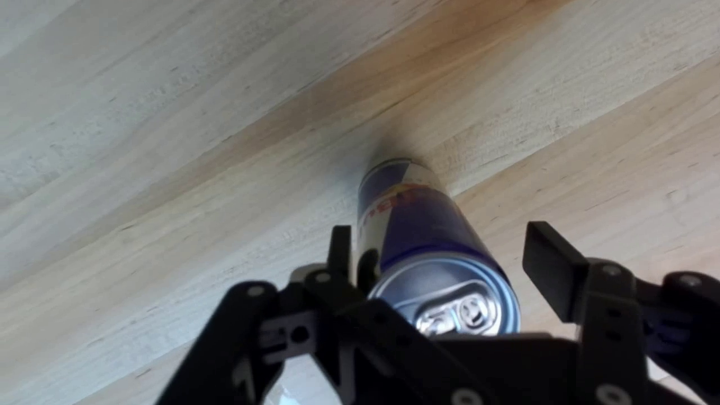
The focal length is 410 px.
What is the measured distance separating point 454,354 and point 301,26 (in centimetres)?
18.9

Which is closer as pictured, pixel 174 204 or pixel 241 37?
pixel 241 37

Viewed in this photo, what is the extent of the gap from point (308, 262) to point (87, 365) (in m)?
0.175

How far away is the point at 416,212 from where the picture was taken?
16.5 cm

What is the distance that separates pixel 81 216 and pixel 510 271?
0.270 metres

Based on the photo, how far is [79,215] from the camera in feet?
0.829

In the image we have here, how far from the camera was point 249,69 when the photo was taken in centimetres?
22.7

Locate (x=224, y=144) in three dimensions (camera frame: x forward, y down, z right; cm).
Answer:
(24.0, -3.5, -8.1)

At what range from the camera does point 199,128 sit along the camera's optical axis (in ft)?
0.776

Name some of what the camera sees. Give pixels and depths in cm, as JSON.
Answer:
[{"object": "can", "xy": [427, 225], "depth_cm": 15.4}]

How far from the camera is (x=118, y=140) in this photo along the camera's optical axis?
0.238 meters

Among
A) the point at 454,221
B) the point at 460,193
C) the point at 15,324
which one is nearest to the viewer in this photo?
the point at 454,221

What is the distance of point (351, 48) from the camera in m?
0.224

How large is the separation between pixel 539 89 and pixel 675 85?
7.6 centimetres

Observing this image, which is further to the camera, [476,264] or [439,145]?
[439,145]

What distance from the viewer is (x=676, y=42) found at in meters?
0.225

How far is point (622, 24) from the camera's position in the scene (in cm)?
22.2

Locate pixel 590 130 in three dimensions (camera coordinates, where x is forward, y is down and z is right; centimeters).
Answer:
(23.9, -4.3, 13.2)
